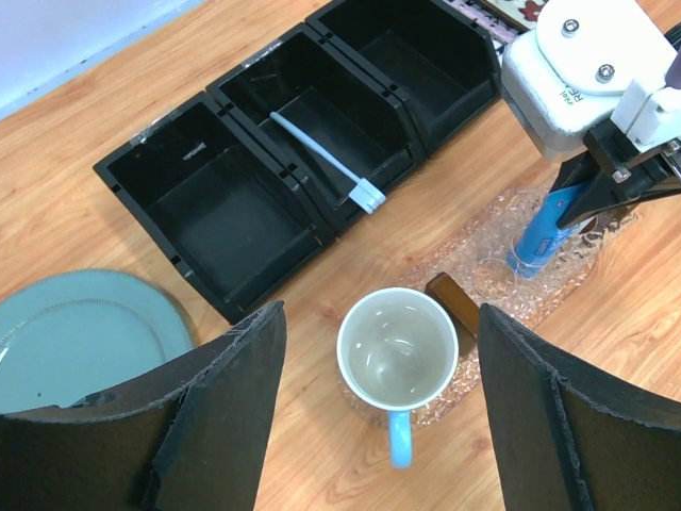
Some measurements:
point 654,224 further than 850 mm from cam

No

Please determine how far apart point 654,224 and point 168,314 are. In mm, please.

About 477 mm

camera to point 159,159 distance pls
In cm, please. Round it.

About 45 cm

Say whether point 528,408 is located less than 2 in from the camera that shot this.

No

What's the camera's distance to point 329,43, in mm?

About 449 mm

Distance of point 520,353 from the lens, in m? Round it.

About 0.10 m

